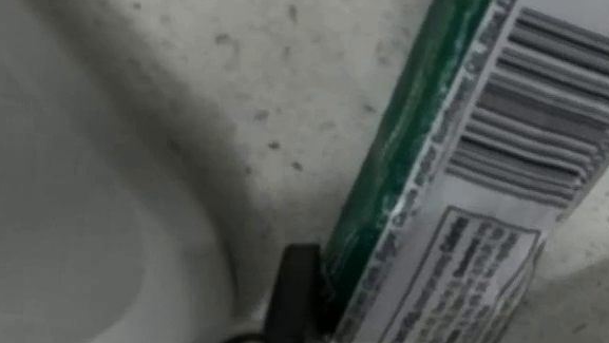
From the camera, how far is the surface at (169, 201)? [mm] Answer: It's 144 millimetres away.
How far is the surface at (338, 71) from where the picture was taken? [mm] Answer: About 148 millimetres from the camera.
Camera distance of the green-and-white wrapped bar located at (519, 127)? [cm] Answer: It's about 12.6 centimetres away.
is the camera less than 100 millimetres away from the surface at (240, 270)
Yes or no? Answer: No.
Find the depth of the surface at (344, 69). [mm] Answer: The camera is 148 millimetres from the surface at (344, 69).
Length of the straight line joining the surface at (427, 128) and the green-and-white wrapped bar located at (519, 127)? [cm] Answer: Somewhere around 1.5 centimetres.
